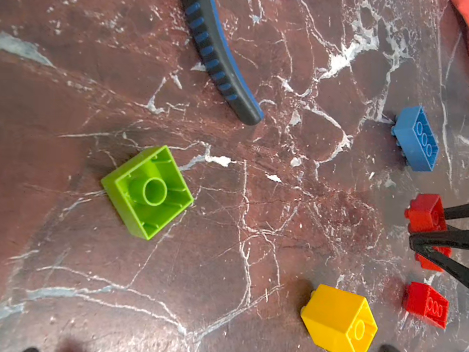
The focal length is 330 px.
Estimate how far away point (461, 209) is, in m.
0.315
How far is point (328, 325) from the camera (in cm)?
24.2
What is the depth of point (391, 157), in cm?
36.1
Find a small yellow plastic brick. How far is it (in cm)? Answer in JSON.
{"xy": [336, 313], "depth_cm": 24.5}
